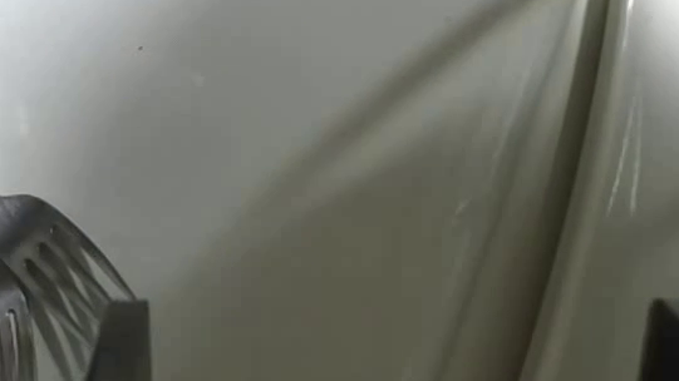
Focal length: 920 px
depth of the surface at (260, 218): 0.288 meters
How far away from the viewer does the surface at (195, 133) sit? 0.291 meters
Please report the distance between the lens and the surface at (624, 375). 0.316 meters
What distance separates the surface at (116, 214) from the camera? 0.288 meters
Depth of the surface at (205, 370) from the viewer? 0.282 meters
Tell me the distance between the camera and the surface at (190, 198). 0.289 meters
